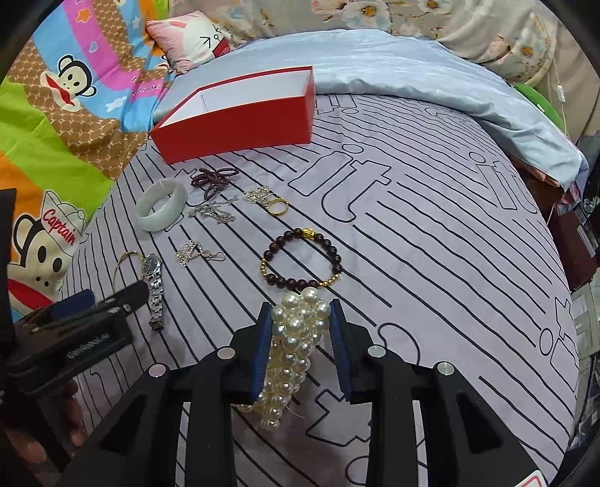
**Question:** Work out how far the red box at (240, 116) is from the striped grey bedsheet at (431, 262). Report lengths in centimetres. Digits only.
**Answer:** 25.5

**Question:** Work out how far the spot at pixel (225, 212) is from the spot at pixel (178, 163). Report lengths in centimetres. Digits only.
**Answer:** 15.9

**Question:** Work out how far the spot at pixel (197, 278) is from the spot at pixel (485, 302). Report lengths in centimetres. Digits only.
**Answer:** 24.3

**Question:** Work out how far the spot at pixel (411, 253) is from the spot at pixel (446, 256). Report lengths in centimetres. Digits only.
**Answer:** 3.2

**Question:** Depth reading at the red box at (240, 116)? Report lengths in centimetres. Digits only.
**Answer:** 23.6

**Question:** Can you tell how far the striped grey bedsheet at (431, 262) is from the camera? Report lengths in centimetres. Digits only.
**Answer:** 16.5

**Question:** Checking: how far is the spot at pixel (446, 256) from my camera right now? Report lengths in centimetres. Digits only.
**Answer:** 16.6

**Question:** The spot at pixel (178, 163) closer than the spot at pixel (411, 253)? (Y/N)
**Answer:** N

